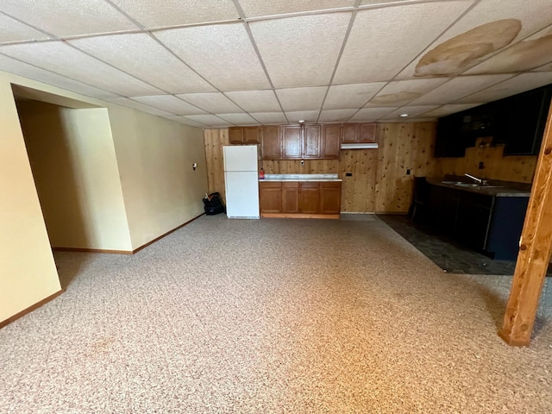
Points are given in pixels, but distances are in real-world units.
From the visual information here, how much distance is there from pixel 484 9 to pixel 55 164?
495 cm

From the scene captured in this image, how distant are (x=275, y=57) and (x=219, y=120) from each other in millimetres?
3030

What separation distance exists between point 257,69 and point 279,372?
2.48m

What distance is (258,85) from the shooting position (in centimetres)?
251

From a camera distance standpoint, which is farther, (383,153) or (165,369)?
(383,153)

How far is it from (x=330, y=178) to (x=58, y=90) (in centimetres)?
495

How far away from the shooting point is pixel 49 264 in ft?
7.63

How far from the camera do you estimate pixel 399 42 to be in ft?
5.37

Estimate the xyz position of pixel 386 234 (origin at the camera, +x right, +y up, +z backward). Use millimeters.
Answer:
(2066, -506, -4098)

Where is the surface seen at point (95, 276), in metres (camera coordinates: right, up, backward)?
(-2.28, -0.87, -2.77)

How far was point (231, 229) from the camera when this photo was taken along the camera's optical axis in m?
4.52

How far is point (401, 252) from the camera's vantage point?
329 cm

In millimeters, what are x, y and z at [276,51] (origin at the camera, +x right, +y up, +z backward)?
(3, 1224, -1729)

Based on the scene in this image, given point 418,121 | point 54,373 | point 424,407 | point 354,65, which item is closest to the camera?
point 424,407

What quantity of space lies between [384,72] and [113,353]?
3387 millimetres

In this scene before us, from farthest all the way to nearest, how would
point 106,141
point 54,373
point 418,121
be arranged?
point 418,121, point 106,141, point 54,373

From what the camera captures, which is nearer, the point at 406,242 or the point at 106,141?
the point at 106,141

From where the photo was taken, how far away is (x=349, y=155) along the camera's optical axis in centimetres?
544

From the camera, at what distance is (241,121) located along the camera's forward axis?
185 inches

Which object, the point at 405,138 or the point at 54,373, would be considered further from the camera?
the point at 405,138

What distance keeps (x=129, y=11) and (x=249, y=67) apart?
38.9 inches

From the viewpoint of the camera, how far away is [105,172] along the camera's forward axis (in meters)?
3.19

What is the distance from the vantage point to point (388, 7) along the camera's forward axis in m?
1.26
